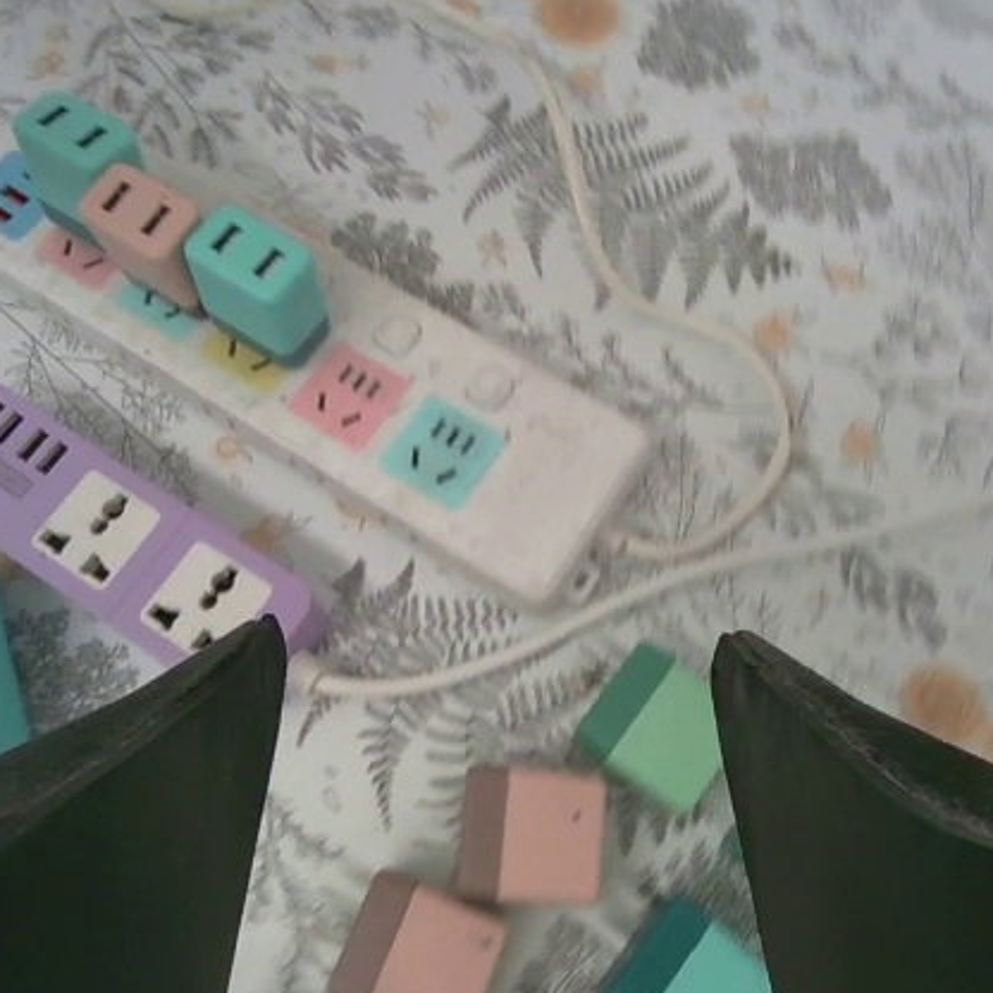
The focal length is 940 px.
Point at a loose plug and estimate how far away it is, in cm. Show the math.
Position in the image: (528, 831)
Opposite edges: (462, 830), (605, 844)
Apparent size = √((605 − 462)² + (844 − 830)²) = 144 px
Real size ≈ 4.5 cm
Depth = focal length × real size / apparent size = 940 × 4.5 / 144 = 29.4 cm
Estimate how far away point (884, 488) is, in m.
0.367
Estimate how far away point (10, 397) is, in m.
0.345
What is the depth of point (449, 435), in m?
0.340
